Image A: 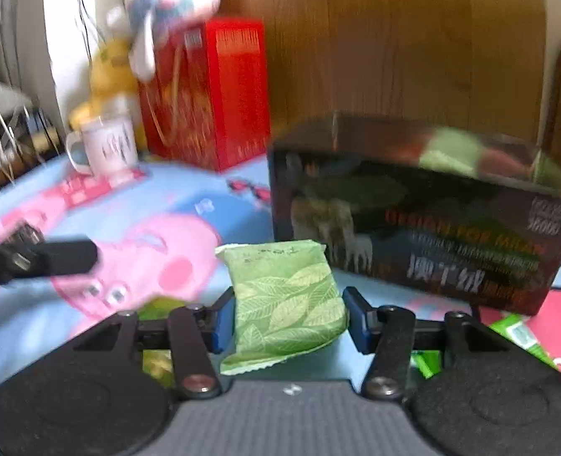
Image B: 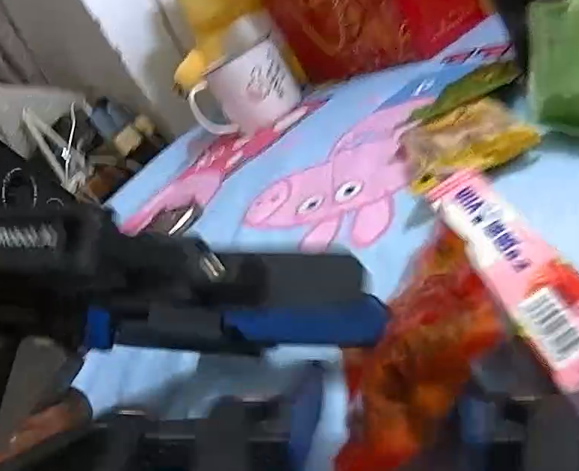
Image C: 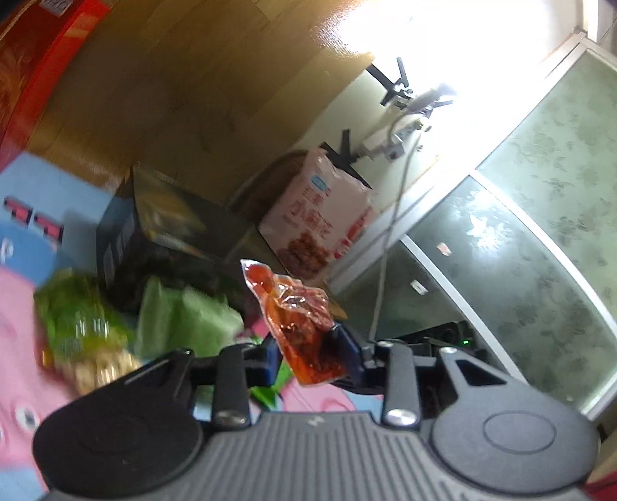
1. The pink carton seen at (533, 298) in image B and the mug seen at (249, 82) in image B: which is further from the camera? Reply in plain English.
Checking the pink carton seen at (533, 298) in image B against the mug seen at (249, 82) in image B, the farther from the camera turns out to be the mug.
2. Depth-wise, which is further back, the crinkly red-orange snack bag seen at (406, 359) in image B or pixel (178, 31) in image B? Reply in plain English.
Of the two, the crinkly red-orange snack bag seen at (406, 359) in image B and pixel (178, 31) in image B, the farther is pixel (178, 31) in image B.
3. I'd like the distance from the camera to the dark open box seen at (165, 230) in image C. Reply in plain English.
The distance between the lens and the dark open box seen at (165, 230) in image C is 20.0 centimetres.
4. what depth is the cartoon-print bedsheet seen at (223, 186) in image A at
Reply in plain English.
Relative to the camera, the cartoon-print bedsheet seen at (223, 186) in image A sits at a depth of 34.6 centimetres.
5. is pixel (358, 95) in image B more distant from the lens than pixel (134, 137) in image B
No
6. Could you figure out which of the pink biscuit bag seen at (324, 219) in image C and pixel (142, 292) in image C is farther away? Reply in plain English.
Checking the pink biscuit bag seen at (324, 219) in image C against pixel (142, 292) in image C, the farther from the camera turns out to be the pink biscuit bag seen at (324, 219) in image C.
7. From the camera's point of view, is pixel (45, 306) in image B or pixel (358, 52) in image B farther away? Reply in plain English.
Between pixel (358, 52) in image B and pixel (45, 306) in image B, the more distant from the lens is pixel (358, 52) in image B.
